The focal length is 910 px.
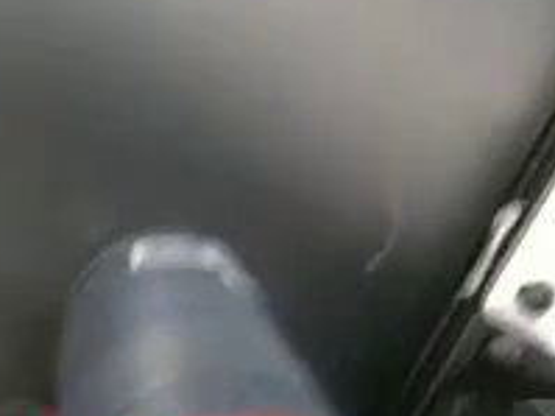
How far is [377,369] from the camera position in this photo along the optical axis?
0.26 m

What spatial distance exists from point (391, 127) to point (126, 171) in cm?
7.0

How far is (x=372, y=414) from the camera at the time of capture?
259 millimetres

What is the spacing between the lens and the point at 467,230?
0.26 metres

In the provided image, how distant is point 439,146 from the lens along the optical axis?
248 mm

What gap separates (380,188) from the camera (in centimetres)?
24.7

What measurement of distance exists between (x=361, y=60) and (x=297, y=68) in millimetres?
17

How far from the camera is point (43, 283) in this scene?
232 mm

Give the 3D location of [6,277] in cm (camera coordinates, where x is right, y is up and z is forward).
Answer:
(-7.1, -1.8, 23.0)

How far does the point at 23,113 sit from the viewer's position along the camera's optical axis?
0.733 ft

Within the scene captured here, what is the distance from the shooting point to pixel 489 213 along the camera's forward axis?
255 mm

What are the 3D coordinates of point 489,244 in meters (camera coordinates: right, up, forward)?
(0.056, -0.010, 0.251)

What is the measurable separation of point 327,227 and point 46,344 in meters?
0.08

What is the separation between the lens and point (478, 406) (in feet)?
0.71

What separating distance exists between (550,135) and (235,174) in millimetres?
86

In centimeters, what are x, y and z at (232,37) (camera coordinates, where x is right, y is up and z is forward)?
(-1.2, 4.2, 23.1)
